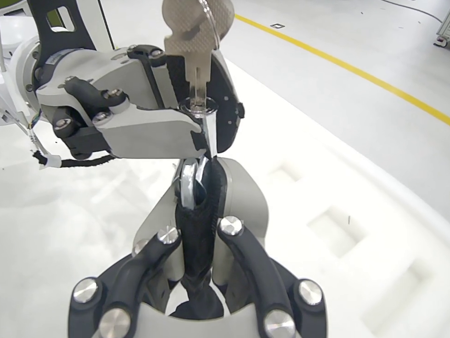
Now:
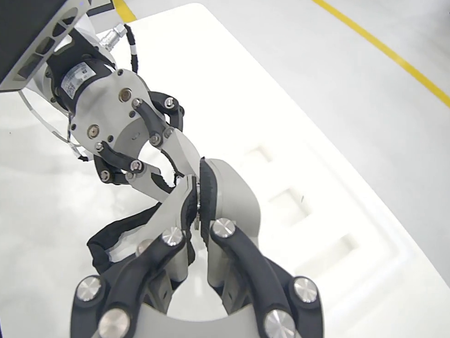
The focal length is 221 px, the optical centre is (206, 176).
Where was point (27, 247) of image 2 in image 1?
[5, 301]
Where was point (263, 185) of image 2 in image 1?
[296, 207]
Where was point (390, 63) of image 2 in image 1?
[386, 94]
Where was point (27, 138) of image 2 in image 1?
[21, 173]
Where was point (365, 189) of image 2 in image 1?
[418, 203]
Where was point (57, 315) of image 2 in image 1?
out of view
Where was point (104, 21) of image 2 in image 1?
hidden
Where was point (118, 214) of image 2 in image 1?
[119, 255]
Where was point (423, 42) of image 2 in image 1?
[414, 72]
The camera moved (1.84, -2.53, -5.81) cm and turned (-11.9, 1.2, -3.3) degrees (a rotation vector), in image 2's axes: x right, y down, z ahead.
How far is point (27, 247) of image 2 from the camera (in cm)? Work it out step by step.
Same point in image 1: (5, 301)
Lens distortion: too large to triangulate
Estimated depth: about 33.2 cm
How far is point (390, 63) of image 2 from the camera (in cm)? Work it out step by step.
Same point in image 1: (386, 94)
Lens distortion: too large to triangulate
Estimated depth: about 140.2 cm
